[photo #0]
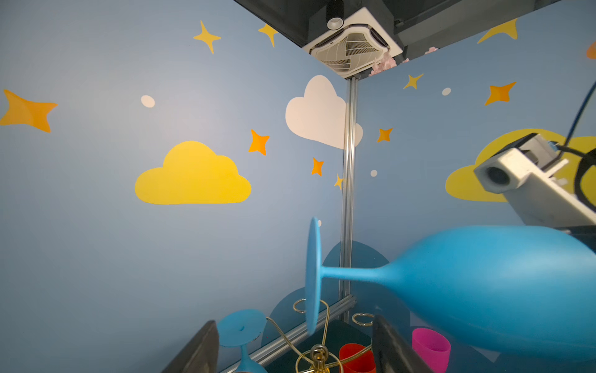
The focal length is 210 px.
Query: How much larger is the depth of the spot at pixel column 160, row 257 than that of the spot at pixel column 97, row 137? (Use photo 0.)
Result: ~8.1 cm
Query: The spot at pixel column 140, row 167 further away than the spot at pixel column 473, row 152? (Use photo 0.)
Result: no
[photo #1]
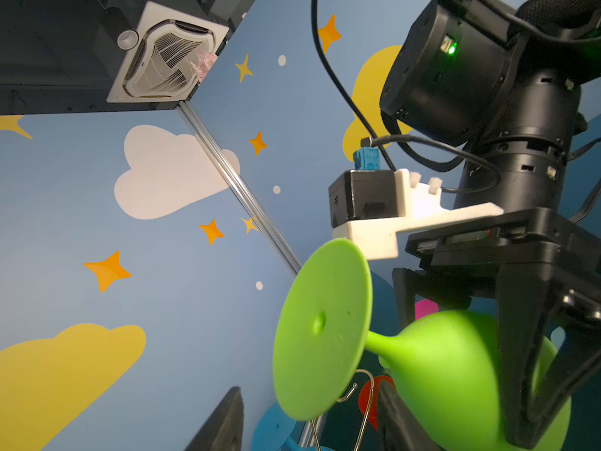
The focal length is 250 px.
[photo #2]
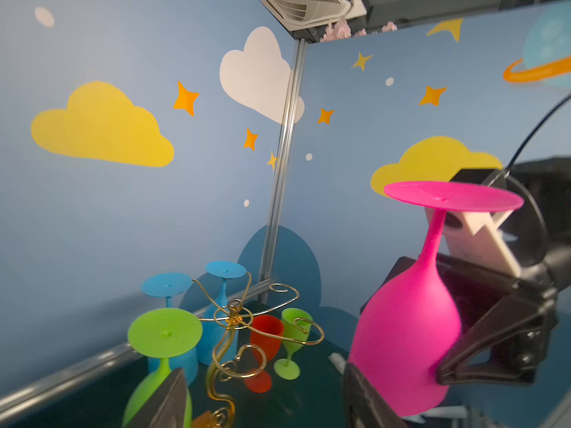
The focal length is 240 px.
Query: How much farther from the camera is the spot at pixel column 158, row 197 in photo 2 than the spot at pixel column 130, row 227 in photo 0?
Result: 15.9 cm
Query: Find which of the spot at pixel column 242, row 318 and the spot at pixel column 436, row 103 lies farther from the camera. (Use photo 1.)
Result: the spot at pixel column 242, row 318
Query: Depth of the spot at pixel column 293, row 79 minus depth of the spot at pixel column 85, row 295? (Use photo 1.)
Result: ~25.3 cm
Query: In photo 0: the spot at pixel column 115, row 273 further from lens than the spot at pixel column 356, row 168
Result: no
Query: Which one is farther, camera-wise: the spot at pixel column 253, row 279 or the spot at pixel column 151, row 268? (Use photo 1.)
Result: the spot at pixel column 253, row 279
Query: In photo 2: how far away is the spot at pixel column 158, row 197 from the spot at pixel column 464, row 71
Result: ~81.8 cm
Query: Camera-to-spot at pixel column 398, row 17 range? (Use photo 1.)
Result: ~55.1 cm
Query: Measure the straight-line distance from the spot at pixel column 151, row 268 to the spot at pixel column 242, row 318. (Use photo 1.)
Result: ~23.2 cm
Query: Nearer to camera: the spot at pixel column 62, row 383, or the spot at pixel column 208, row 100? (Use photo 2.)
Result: the spot at pixel column 62, row 383
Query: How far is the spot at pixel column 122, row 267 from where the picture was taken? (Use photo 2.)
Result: ~50.5 cm
